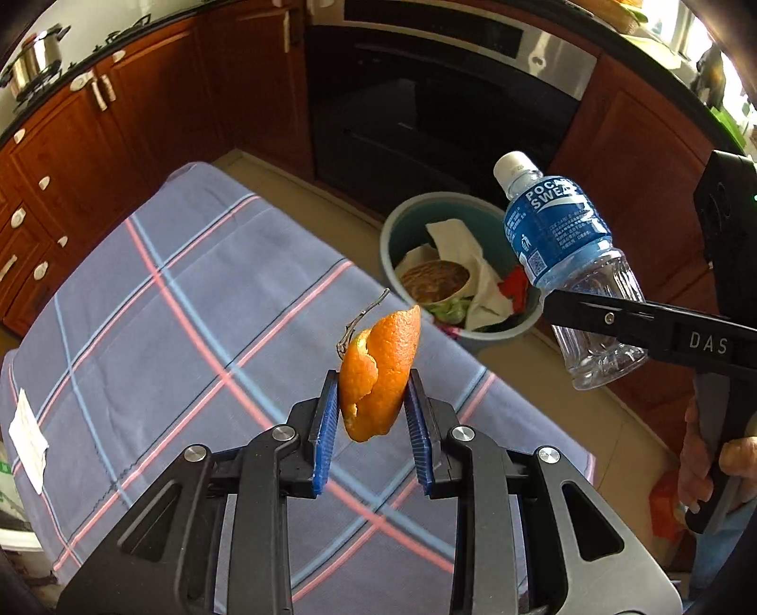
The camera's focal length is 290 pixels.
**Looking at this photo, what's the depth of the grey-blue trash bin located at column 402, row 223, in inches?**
Roughly 15.3 in from the viewpoint.

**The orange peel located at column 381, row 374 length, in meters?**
About 0.055 m.

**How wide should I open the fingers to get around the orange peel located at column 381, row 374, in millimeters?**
26 mm, roughly.

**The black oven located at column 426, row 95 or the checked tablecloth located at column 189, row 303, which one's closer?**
The checked tablecloth, it seems.

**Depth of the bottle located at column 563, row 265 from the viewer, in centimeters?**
About 13.5 cm from the camera.

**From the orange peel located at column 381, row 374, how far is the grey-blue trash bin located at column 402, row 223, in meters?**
Around 0.316 m, point to point.

